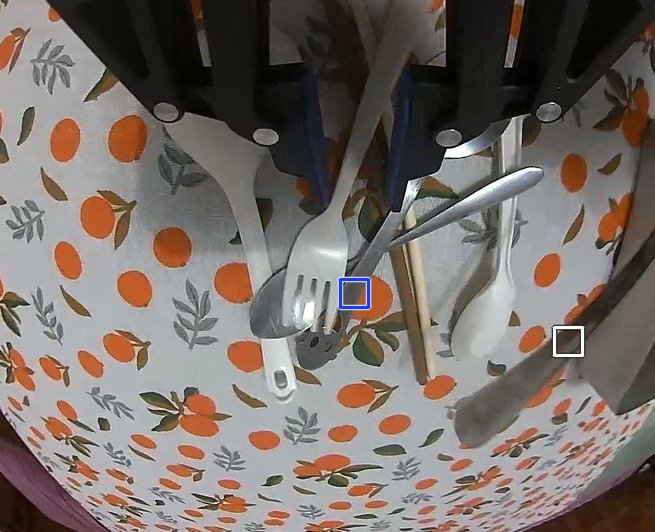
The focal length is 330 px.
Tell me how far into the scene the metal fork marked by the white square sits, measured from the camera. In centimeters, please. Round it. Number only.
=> 8
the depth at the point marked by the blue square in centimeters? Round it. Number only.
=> 15
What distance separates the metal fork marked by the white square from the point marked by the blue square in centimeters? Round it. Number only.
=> 9
